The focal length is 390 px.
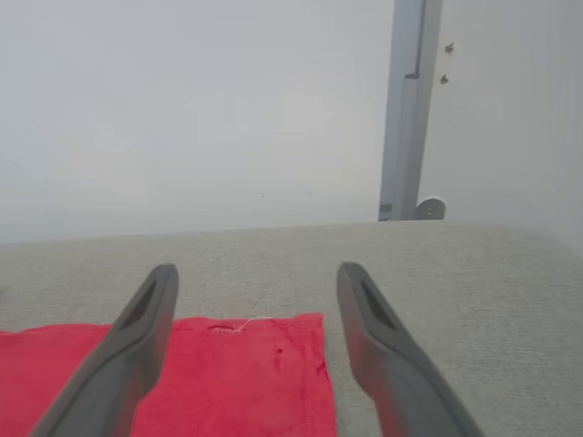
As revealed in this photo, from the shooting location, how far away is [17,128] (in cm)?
51.0

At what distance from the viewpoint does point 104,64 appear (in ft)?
1.555

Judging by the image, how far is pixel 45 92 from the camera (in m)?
0.487

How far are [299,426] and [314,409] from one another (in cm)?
1.3

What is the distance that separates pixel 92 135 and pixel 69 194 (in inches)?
4.42

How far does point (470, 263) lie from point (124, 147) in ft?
1.496

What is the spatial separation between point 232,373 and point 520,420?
0.163m

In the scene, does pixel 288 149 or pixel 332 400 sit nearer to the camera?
pixel 332 400

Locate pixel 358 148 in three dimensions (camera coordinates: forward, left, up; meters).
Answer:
(0.568, -0.095, 0.100)

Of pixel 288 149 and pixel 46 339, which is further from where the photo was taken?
pixel 288 149

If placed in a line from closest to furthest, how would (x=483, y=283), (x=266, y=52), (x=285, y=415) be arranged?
(x=285, y=415) → (x=483, y=283) → (x=266, y=52)

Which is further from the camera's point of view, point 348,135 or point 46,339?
point 348,135

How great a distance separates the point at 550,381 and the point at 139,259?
321mm

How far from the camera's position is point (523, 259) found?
1.145ft

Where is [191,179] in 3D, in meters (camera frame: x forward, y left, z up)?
(0.575, 0.149, 0.059)

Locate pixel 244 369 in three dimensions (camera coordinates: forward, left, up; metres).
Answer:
(0.252, 0.030, -0.097)

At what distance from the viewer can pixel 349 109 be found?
0.535 metres

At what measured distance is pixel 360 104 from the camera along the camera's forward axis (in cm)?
53.2

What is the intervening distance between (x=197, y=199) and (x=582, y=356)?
0.480 meters

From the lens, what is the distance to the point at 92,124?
516 mm

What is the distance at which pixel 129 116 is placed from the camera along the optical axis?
20.26 inches

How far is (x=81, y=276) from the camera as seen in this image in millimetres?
342

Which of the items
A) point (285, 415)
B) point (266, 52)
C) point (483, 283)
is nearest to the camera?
point (285, 415)
